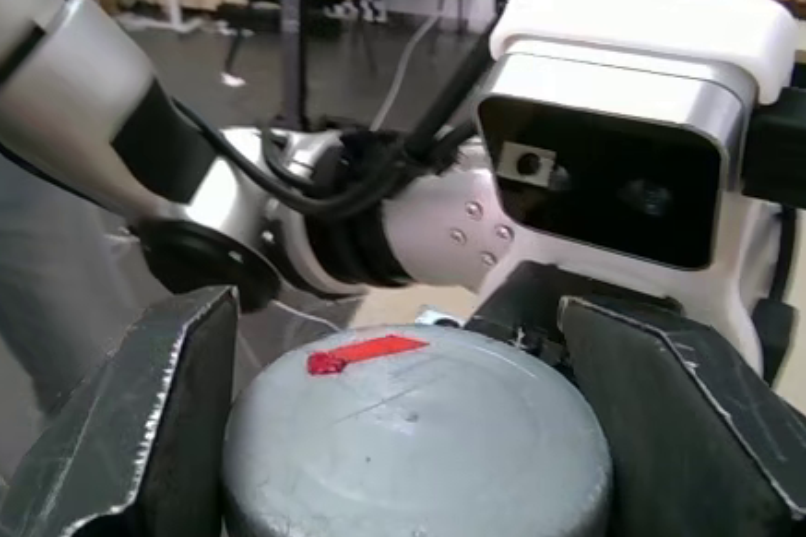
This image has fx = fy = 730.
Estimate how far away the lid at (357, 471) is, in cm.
7.8
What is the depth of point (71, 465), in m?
0.062
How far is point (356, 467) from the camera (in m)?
0.078
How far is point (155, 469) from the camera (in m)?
0.061
